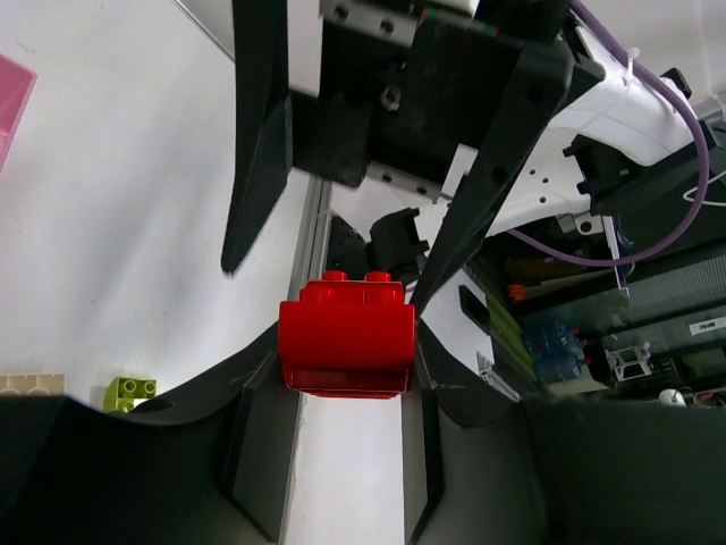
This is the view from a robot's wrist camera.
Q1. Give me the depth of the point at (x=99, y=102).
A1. 42.3 cm

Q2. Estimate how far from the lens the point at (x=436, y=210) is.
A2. 54.7 cm

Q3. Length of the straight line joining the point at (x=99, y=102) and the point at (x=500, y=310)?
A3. 402.2 cm

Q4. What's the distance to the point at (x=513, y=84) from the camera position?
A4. 16.0 cm

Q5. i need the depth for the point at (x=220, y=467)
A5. 6.8 cm

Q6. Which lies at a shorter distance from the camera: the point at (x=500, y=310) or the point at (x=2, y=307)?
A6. the point at (x=2, y=307)

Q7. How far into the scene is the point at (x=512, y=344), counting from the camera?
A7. 403.6 cm

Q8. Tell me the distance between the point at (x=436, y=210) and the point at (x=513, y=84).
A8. 38.9 cm

